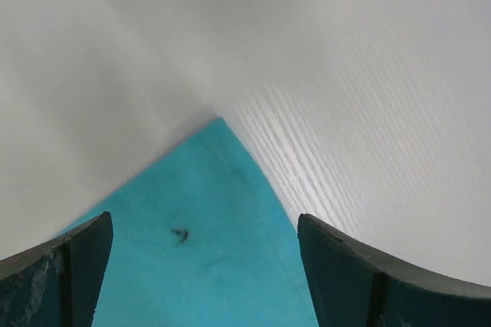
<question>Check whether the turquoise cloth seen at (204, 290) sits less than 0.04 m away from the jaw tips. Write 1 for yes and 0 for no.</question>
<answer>0</answer>
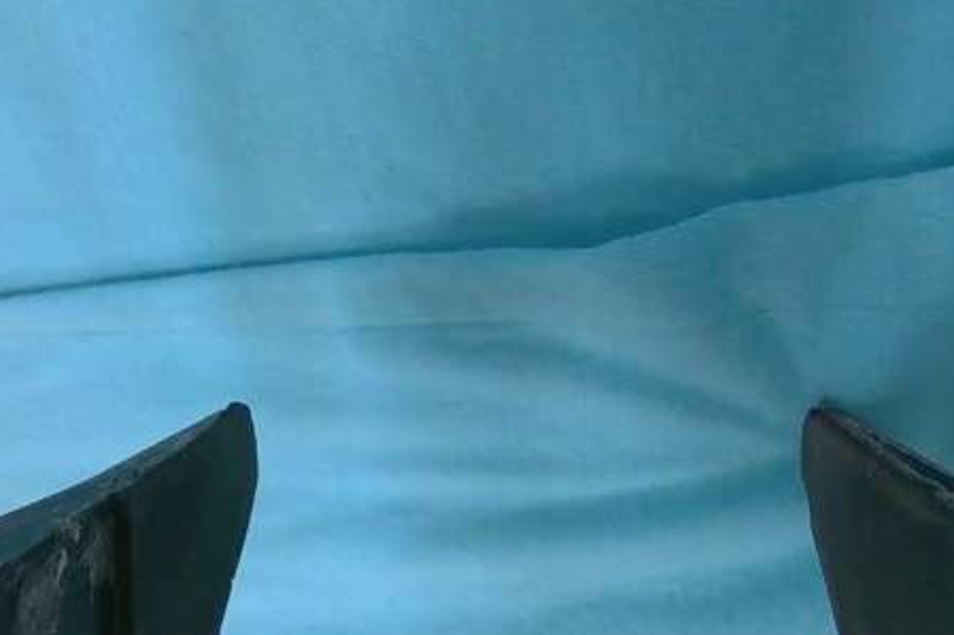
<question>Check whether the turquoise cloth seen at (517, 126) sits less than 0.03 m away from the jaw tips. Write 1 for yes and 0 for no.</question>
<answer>0</answer>
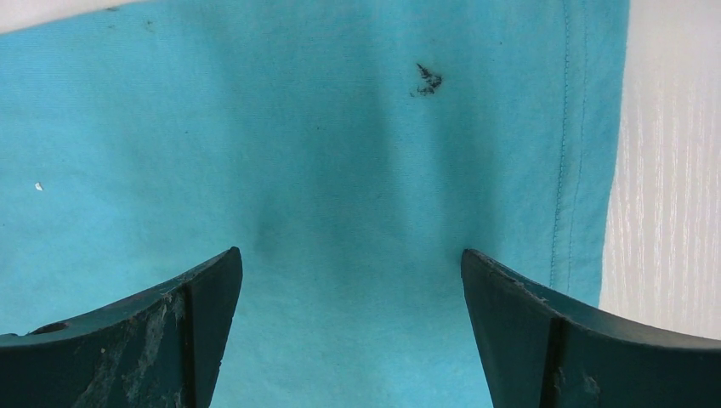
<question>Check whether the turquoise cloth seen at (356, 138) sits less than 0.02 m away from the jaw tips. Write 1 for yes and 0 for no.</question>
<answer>0</answer>
